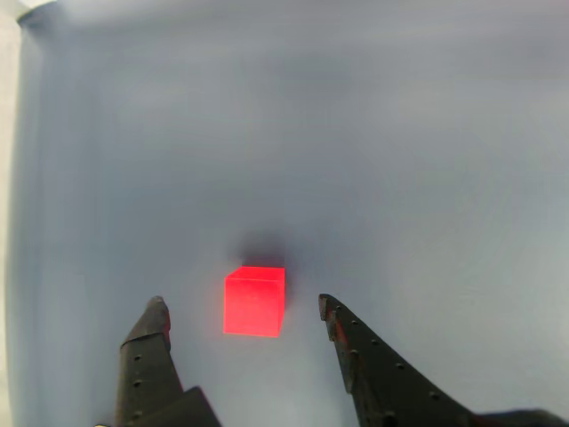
1. Based on this photo, what's the distance between the spot at pixel 410,329 and the spot at pixel 211,31? I need it in mm.
269
2. Measure how far the spot at pixel 172,36 and the spot at pixel 94,315 are from each other. I need it in mm.
230
3. What's the camera's distance to the spot at pixel 410,329? I need it in mm.
159
4. Depth reading at the spot at pixel 176,219? I need it in mm.
172
5. Give me the range from the camera to the spot at pixel 172,36. I need it in mm.
170
6. At what distance from the camera does the spot at pixel 94,315 appear? I need it in mm.
174
7. In this picture, how far from the camera is the spot at pixel 383,282? I need it in mm.
161
8. How far is the spot at pixel 211,31 from where the picture was taken? I need it in mm.
167
